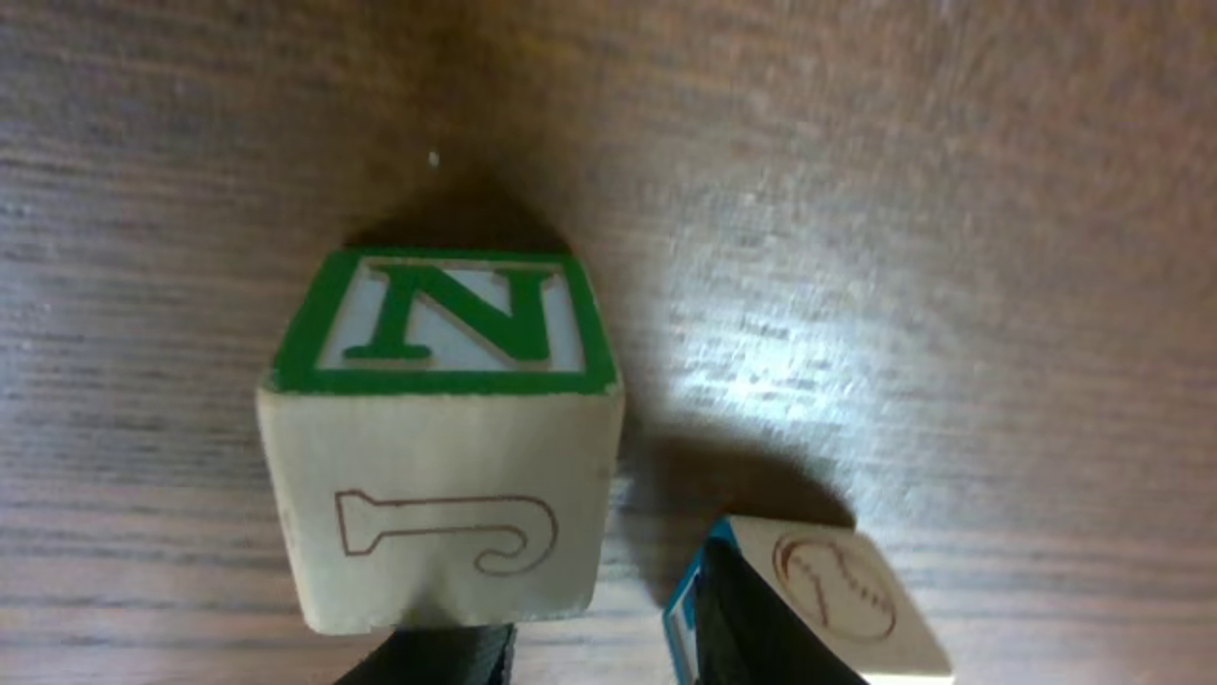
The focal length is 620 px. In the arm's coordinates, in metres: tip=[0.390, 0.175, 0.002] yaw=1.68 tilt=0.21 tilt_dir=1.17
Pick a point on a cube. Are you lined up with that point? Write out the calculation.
Cube: at (442, 392)
Where the gripper would land: (592, 524)
Gap right in the picture ≈ -0.017 m
Gap up in the picture ≈ 0.048 m
Picture right, in the arm's axes = (cos(yaw), sin(yaw)) = (cos(1.68), sin(1.68)) = (-0.109, 0.994)
Picture up, in the arm's axes = (-sin(yaw), cos(yaw)) = (-0.994, -0.109)
Move = gap right × picture right + gap up × picture up = -0.017 × (-0.109, 0.994) + 0.048 × (-0.994, -0.109) = (-0.046, -0.022) m
Goal = tip + move = (0.390, 0.175) + (-0.046, -0.022) = (0.344, 0.153) m
Length of the move = √((-0.046)² + (-0.022)²) = 0.051 m
Lined up (within 0.02 m)? 0.051 ≥ 0.02, so no
